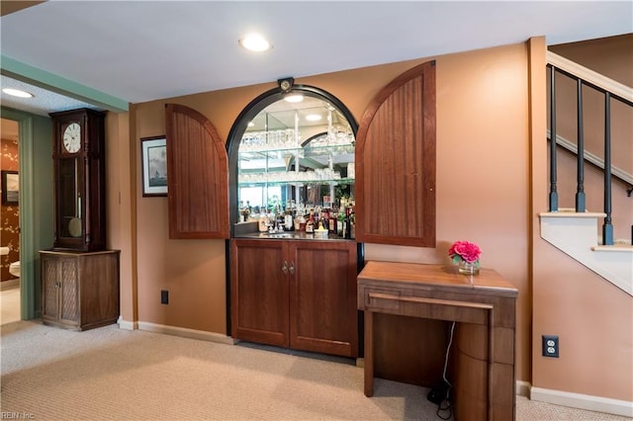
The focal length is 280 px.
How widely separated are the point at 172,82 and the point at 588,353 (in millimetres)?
3570

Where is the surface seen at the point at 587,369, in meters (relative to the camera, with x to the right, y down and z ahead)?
(1.64, 0.96, 1.72)

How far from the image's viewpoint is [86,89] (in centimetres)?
255

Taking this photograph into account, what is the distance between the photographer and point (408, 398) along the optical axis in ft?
6.06

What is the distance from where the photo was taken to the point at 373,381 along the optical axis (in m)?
1.94

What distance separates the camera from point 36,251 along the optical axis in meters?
3.32

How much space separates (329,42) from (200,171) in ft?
4.88

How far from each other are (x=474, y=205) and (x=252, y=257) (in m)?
1.77

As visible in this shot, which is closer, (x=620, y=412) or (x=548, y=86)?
(x=620, y=412)

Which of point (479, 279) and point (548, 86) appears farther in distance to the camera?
point (548, 86)

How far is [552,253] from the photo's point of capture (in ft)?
5.83

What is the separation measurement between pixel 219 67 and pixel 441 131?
1.74 metres

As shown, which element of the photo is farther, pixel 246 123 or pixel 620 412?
pixel 246 123

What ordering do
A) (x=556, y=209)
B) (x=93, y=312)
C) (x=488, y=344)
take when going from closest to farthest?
(x=488, y=344)
(x=556, y=209)
(x=93, y=312)

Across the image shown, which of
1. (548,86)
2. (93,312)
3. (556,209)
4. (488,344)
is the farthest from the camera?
(93,312)

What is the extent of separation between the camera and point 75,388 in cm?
194

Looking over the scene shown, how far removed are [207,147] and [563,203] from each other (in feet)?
10.1

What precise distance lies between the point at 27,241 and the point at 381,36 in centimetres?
429

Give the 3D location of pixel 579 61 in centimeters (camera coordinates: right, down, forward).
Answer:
(228, -129, 247)

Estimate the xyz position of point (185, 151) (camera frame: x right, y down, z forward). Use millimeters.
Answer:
(-1171, -526, 2537)

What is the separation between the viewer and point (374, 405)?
5.81 ft

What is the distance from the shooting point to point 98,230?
3039mm

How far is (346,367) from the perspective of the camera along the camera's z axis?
2.20m
